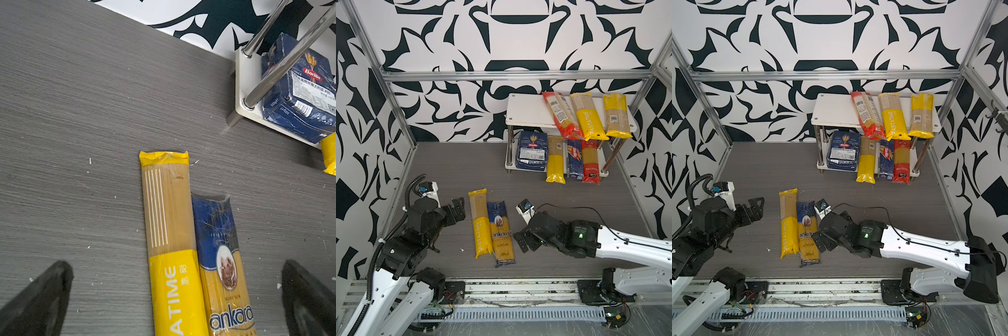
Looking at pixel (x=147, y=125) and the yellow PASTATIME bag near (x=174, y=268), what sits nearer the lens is the yellow PASTATIME bag near (x=174, y=268).
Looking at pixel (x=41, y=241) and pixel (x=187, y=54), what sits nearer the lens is pixel (x=41, y=241).
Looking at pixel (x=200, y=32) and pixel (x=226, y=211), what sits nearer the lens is pixel (x=226, y=211).
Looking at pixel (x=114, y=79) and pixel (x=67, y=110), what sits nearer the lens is pixel (x=67, y=110).
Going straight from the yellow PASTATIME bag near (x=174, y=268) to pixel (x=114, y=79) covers 34 cm.
